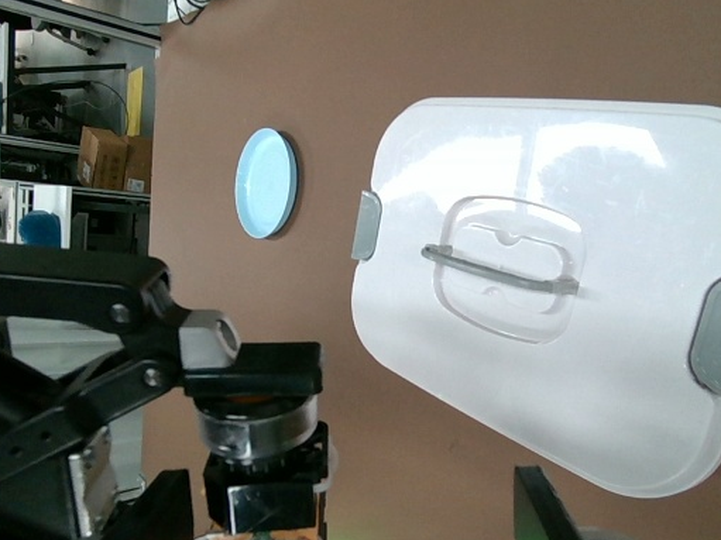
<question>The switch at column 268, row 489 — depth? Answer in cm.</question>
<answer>24.2 centimetres</answer>
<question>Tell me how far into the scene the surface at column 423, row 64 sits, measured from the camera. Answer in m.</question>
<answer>0.674 metres</answer>
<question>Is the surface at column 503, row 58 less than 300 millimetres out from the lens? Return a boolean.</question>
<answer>False</answer>
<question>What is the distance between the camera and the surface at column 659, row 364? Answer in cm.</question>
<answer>30.6 centimetres</answer>
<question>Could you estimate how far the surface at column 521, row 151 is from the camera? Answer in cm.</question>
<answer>38.3 centimetres</answer>
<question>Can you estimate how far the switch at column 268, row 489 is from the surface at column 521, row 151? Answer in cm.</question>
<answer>27.7 centimetres</answer>
